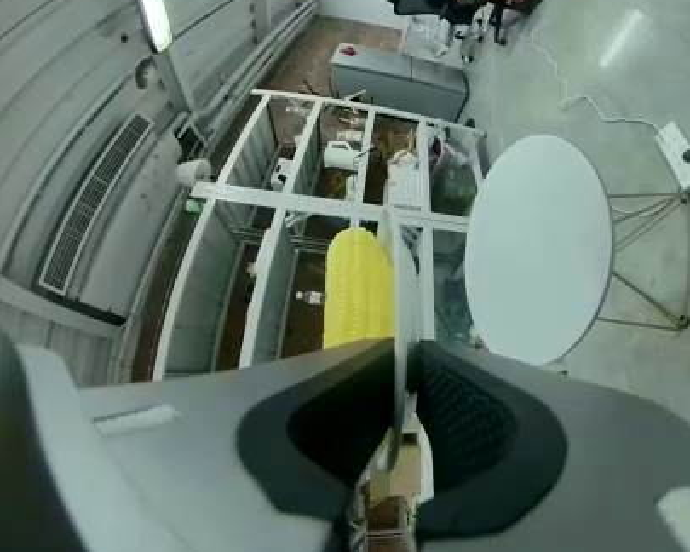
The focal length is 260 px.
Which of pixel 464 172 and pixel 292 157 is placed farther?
pixel 292 157

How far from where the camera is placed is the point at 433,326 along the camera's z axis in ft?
3.992

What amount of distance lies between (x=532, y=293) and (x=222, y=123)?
2.798m

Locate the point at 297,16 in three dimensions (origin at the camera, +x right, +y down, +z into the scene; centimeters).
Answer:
(-100.6, -383.0, 278.0)

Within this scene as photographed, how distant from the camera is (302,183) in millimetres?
1848

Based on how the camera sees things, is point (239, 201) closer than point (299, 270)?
Yes

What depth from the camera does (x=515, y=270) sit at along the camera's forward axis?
1.519 feet

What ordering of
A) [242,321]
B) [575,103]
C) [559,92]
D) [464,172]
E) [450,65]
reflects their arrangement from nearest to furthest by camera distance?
[575,103] < [559,92] < [464,172] < [242,321] < [450,65]

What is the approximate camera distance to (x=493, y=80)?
148.1cm

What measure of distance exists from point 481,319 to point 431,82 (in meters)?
2.444

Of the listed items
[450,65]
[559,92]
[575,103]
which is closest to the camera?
[575,103]

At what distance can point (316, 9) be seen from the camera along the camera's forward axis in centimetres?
313.8

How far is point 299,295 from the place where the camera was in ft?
4.453

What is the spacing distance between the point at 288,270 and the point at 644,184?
6.397ft

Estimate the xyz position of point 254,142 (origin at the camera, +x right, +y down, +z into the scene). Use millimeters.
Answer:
(-712, -948, 1759)

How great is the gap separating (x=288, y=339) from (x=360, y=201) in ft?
3.469

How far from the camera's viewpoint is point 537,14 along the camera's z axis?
0.796 meters

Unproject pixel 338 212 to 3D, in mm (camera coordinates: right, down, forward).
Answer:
(-44, -344, 1392)

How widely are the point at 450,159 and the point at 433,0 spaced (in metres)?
1.397

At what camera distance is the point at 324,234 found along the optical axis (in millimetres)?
2003

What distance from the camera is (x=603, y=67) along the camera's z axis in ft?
1.631

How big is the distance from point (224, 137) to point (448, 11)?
2.395 m

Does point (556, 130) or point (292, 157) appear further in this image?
point (292, 157)
